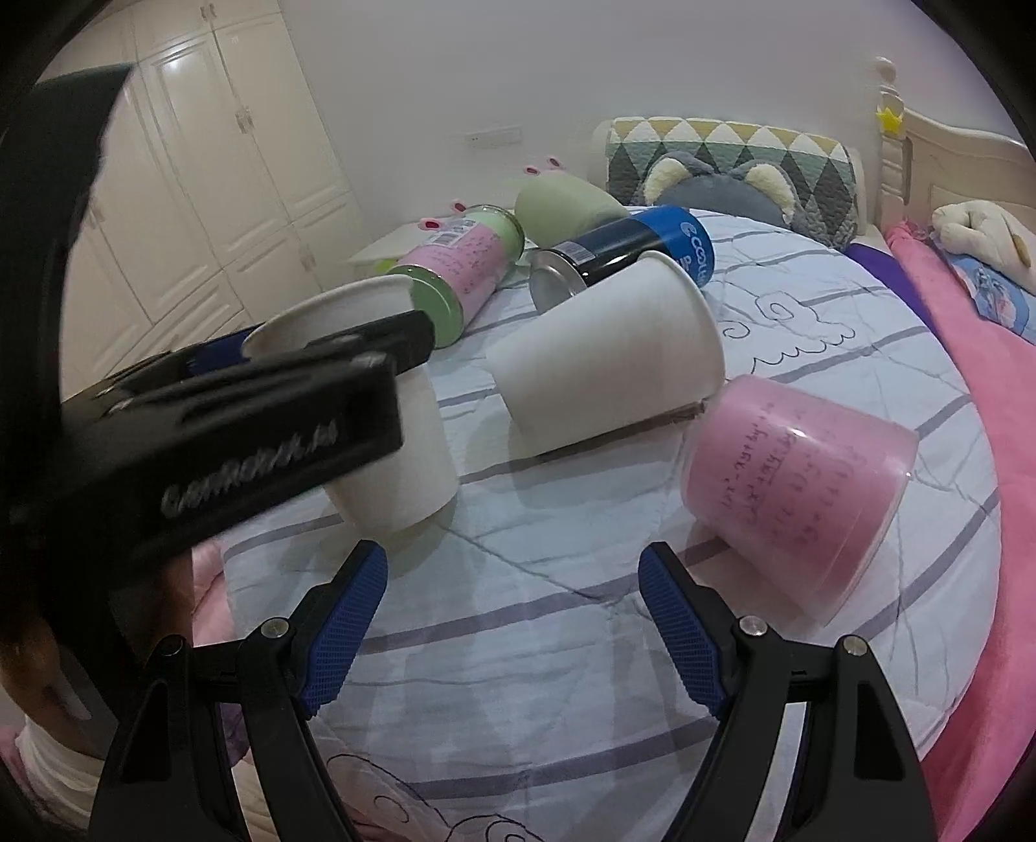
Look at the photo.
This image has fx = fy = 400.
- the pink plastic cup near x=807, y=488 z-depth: 3.3 in
